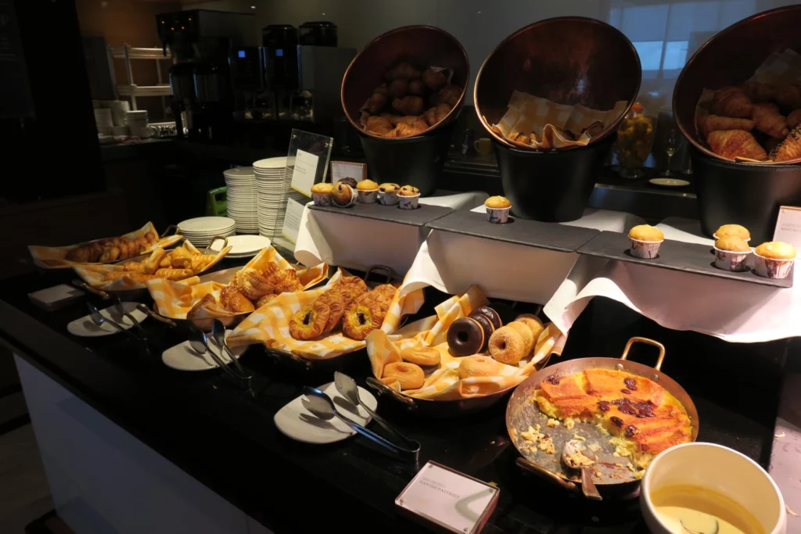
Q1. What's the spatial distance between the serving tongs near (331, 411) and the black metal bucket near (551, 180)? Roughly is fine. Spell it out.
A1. sixty-seven centimetres

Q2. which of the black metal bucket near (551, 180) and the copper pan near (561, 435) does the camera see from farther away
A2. the black metal bucket

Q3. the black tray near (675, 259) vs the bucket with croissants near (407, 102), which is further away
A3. the bucket with croissants

